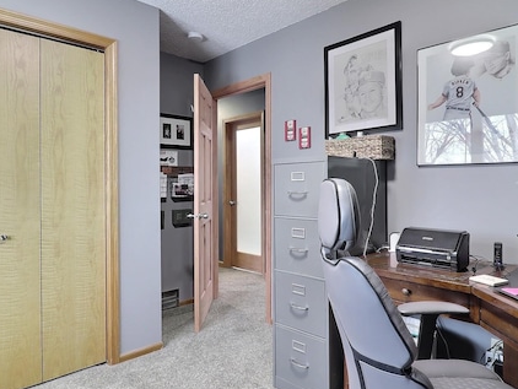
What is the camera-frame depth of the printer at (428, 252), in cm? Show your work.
Opposite edges: (395, 246), (469, 252)
Actual size across the view: about 37.4 cm
Size in pixels = sqrt((469 - 395)^2 + (252 - 246)^2) = 74 px
Focal length: about 370 px
Distance = focal length * actual size / size in pixels = 370 * 37.4 / 74 = 187.0 cm
